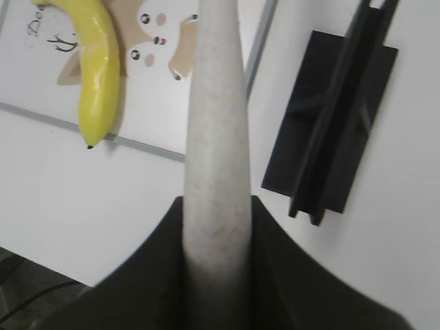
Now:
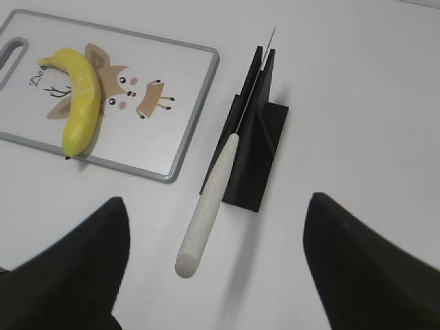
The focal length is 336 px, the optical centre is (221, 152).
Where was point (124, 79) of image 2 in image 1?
[147, 17]
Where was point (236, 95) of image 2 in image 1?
[315, 32]
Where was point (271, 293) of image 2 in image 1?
hidden
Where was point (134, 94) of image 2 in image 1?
[163, 41]
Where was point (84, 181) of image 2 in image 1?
[117, 169]
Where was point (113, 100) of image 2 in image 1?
[136, 53]
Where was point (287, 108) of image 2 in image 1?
[395, 50]
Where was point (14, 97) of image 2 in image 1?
[14, 54]
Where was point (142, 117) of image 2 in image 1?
[177, 78]
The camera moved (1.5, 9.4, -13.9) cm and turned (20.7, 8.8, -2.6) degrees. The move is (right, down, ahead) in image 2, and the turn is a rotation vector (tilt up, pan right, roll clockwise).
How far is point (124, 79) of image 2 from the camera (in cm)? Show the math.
Same point in image 1: (147, 17)
Lens distortion: small
Without the rotation = (147, 17) rotated by (-20.7, -8.8, 2.6) degrees = (101, 138)
Shift in y = 138 - 79 = 59 px
Pixels from centre = 138 - 152 = -14 px
Depth = (focal length × move down - pixels from centre × move ahead) / shift = (336 × 9.4 - (-14) × (-13.9)) / 59 = (3158.4 - 194.6) / 59 = 2963.8 / 59 = 50.2 cm
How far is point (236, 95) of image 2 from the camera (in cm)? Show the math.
Same point in image 1: (315, 32)
Lens distortion: small
Without the rotation = (315, 32) rotated by (-20.7, -8.8, 2.6) degrees = (259, 163)
Shift in y = 163 - 95 = 68 px
Pixels from centre = 163 - 152 = 11 px
Depth = (focal length × move down - pixels from centre × move ahead) / shift = (336 × 9.4 - 11 × (-13.9)) / 68 = (3158.4 - (-152.9)) / 68 = 3311.3 / 68 = 48.7 cm
